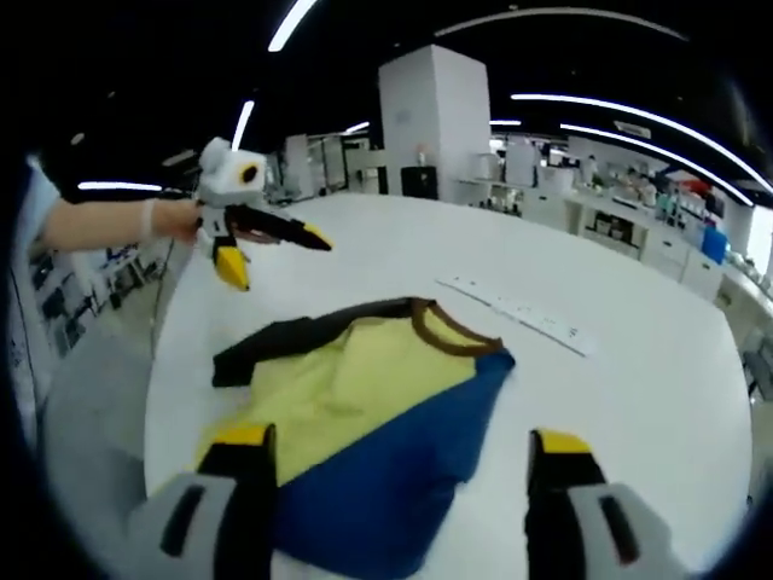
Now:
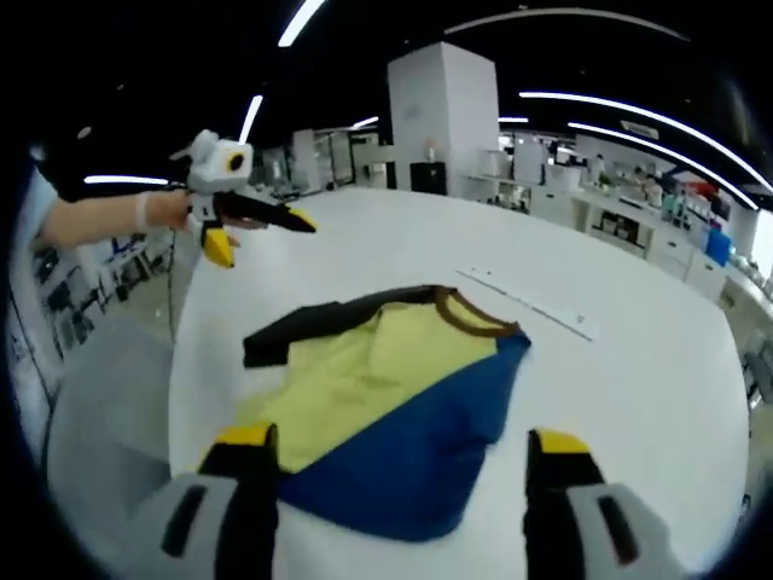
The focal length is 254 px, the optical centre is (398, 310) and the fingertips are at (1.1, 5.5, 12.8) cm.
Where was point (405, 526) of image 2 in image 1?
[369, 565]
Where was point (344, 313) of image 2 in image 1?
[314, 329]
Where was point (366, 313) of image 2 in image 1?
[336, 330]
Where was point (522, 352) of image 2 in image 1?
[504, 373]
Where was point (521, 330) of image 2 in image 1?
[504, 347]
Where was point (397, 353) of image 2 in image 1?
[366, 375]
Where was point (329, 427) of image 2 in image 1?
[285, 457]
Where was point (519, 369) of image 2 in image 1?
[500, 392]
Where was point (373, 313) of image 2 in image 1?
[343, 330]
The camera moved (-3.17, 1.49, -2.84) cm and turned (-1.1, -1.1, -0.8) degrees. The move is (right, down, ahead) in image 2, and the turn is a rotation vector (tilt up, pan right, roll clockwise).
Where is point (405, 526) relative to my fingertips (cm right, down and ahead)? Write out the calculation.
Match in image 1: (369, 565)
Lens distortion: too large to triangulate
Depth: about 14.3 cm
Right of the camera: about 0.5 cm
Down from the camera: about 16.6 cm
Offset = (right, down, depth) - fingertips = (0.5, 16.6, 14.3) - (1.1, 5.5, 12.8) = (-0.6, 11.1, 1.5) cm
Between the fingers? no
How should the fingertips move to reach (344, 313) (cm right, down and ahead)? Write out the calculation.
Match in image 1: (314, 329)
Lens distortion: too large to triangulate
Depth: about 35.8 cm
Right of the camera = (x - centre x) * depth / focal length = (344 - 398) * 35.8 / 254 = -7.6 cm
Down from the camera = (y - centre y) * depth / focal length = (313 - 310) * 35.8 / 254 = 0.4 cm
Offset = (right, down, depth) - fingertips = (-7.6, 0.4, 35.8) - (1.1, 5.5, 12.8) = (-8.7, -5.1, 23.0) cm
Between the fingers? no
